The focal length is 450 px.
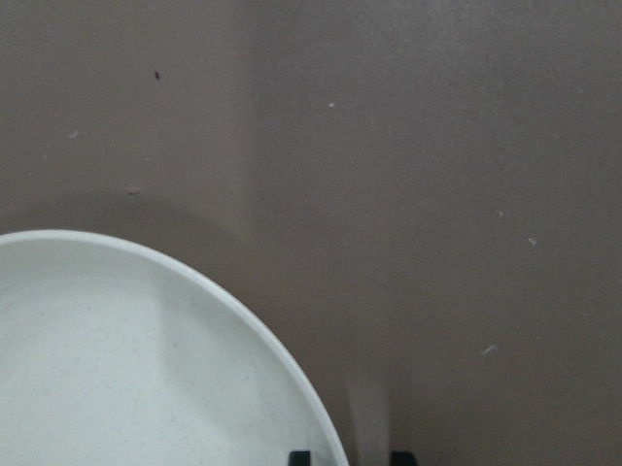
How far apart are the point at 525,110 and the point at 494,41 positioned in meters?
0.025

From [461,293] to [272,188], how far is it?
0.074 metres

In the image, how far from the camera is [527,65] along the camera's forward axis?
144 millimetres

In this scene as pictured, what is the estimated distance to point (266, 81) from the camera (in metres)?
0.160

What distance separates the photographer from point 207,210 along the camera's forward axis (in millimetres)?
166

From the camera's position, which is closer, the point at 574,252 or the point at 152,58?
the point at 574,252

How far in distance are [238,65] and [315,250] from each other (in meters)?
0.072

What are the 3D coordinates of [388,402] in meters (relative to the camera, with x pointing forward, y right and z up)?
(0.155, 0.026, -0.059)

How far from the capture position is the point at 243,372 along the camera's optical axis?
0.530 ft

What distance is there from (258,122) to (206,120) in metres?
0.020

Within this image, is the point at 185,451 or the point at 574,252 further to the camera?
the point at 185,451

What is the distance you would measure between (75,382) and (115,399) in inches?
0.69

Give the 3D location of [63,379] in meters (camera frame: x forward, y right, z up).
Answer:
(0.173, -0.096, -0.057)

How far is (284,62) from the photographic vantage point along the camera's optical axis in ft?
0.521

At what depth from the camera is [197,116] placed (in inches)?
6.51

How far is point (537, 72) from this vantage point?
0.471 feet

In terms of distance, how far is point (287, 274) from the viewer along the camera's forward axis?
0.527 ft

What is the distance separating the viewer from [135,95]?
0.170 meters

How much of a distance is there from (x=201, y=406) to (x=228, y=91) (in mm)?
115

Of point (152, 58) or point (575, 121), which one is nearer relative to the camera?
point (575, 121)

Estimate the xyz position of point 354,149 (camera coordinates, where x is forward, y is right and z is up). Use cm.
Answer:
(15.5, 1.4, 2.8)
